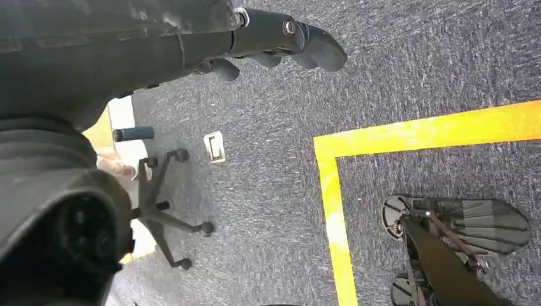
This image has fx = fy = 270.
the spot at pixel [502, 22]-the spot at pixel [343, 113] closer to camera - the spot at pixel [502, 22]
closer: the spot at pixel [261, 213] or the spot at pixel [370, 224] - the spot at pixel [370, 224]
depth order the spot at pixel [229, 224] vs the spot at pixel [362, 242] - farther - the spot at pixel [229, 224]
